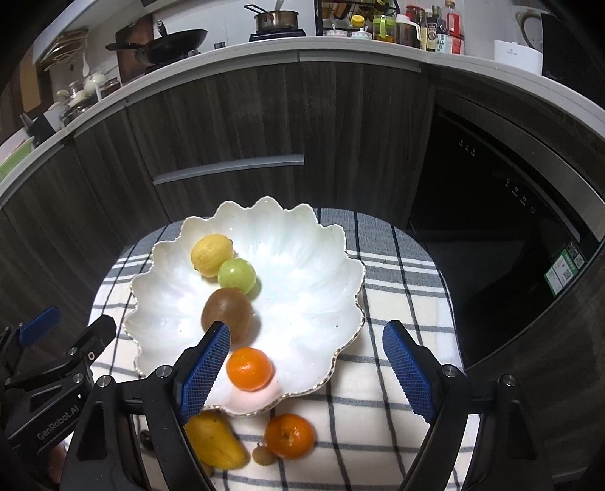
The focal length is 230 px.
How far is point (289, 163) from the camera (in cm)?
71.6
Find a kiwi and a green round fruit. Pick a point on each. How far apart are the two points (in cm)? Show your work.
Kiwi: pixel (227, 306), depth ≈ 23.3 cm
Green round fruit: pixel (236, 273), depth ≈ 27.2 cm
Gap in the image plane ≈ 3.2 cm
Depth gap = 27.2 − 23.3 = 3.9 cm
Straight-line distance = √(gap in the image plane² + depth gap²) = √(3.2² + 3.9²) = 5.0 cm
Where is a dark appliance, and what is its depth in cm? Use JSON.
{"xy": [494, 224], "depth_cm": 36.5}
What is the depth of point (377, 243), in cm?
35.5
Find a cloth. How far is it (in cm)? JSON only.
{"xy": [370, 435], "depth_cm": 18.0}
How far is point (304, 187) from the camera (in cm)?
79.0
